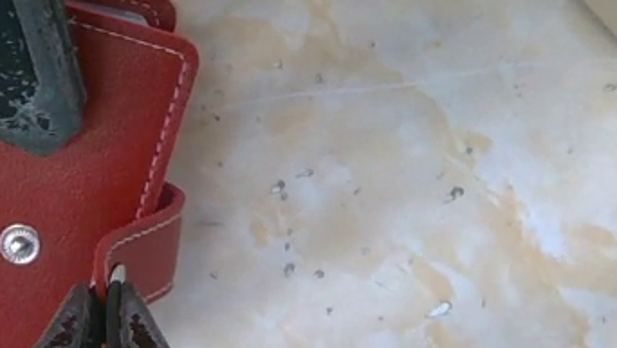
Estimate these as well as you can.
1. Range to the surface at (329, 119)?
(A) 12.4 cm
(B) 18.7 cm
(B) 18.7 cm
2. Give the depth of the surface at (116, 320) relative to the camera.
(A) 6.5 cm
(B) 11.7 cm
(B) 11.7 cm
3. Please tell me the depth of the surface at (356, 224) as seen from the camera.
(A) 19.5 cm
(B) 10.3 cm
(A) 19.5 cm
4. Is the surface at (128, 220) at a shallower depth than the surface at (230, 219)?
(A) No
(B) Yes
(B) Yes
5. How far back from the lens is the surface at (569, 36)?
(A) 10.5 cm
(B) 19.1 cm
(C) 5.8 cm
(B) 19.1 cm
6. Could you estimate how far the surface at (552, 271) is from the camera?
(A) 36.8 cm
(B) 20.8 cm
(B) 20.8 cm
